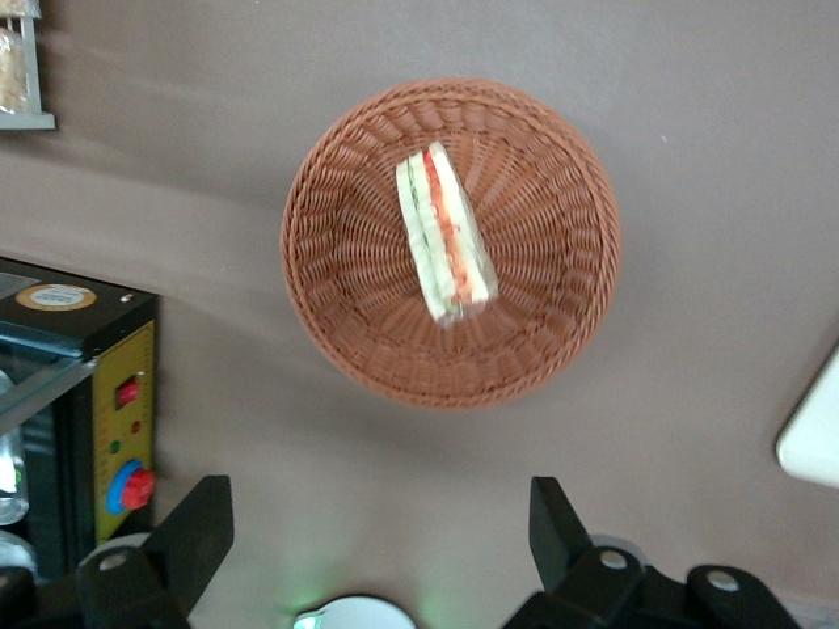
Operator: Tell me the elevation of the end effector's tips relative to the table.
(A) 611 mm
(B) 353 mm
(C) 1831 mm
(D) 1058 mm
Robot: (B) 353 mm
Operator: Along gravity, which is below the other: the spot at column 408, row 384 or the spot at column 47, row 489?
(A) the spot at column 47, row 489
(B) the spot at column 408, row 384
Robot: (B) the spot at column 408, row 384
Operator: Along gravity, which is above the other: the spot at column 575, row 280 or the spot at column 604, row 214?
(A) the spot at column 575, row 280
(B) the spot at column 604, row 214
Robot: (B) the spot at column 604, row 214
